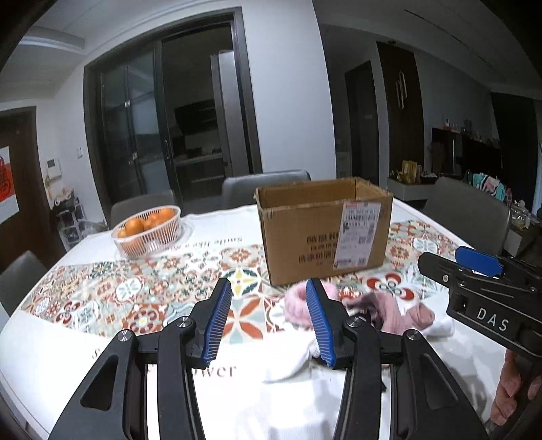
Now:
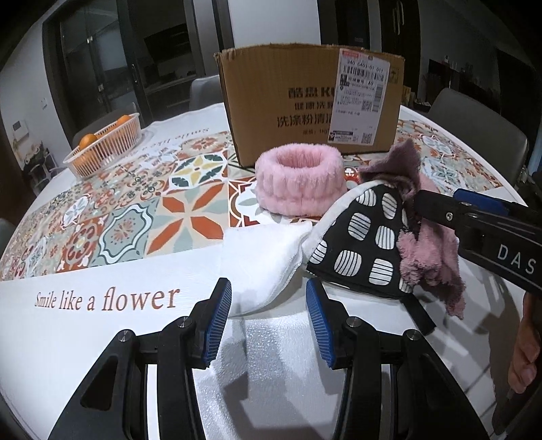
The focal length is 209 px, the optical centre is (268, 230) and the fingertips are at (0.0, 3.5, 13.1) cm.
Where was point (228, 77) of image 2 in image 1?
[267, 231]
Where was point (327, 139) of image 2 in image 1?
[332, 267]
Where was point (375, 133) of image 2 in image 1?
[368, 257]
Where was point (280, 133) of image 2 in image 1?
[300, 266]
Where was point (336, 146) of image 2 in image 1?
[338, 272]
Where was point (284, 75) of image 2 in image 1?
[304, 229]
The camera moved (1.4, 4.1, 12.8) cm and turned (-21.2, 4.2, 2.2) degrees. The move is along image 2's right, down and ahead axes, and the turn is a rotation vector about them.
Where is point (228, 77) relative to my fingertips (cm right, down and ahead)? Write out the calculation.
Same point in image 1: (267, 231)
Lens distortion: too large to triangulate
Estimated depth ≈ 16.6 cm
Right of the camera ≈ -4.0 cm
Down from the camera ≈ -15.4 cm
Offset = (right, down, depth) − fingertips = (-4.0, -15.4, 16.6) − (0.0, 3.5, 13.1) = (-4.0, -18.9, 3.5) cm
Between the fingers? no
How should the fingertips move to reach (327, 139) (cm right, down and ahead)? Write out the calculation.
Same point in image 1: (332, 267)
Lens distortion: too large to triangulate
Estimated depth ≈ 23.8 cm
Right of the camera ≈ 7.4 cm
Down from the camera ≈ -11.4 cm
Offset = (right, down, depth) − fingertips = (7.4, -11.4, 23.8) − (0.0, 3.5, 13.1) = (7.4, -14.9, 10.7) cm
Between the fingers? no
